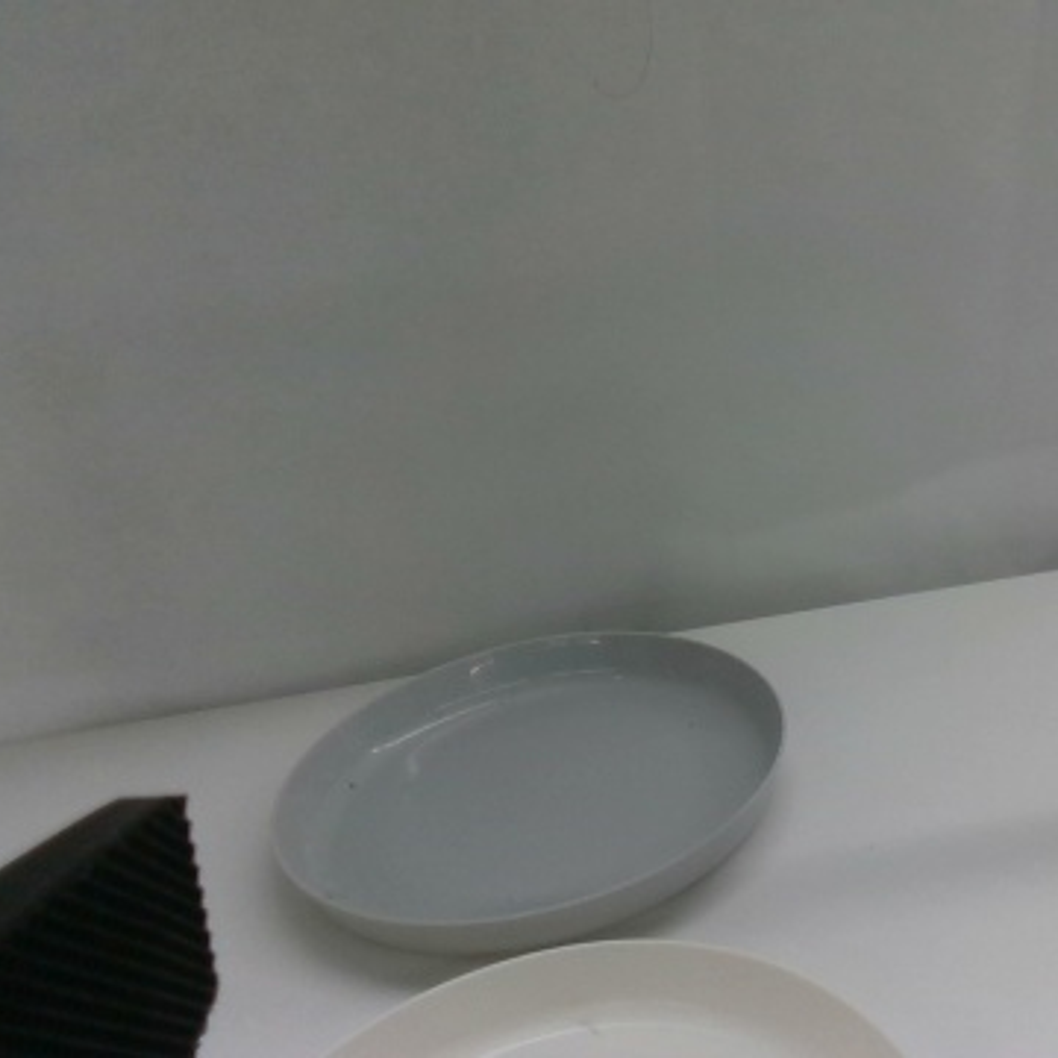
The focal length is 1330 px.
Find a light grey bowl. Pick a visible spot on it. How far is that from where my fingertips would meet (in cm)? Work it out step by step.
Where the fingertips would meet: pixel (780, 880), depth: about 11.9 cm
Light grey bowl: pixel (539, 789), depth: about 49.8 cm
Forward = object depth - fingertip depth = 49.8 - 11.9 = 37.9 cm
Right of the fingertips: about -6.9 cm
Down from the fingertips: about 6.7 cm
Total distance = sqrt(forward^2 + right^2 + down^2) = sqrt(37.9^2 + (-6.9)^2 + 6.7^2) = 39.1 cm
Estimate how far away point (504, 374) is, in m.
0.577
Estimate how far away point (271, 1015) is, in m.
0.402
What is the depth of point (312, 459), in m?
0.579
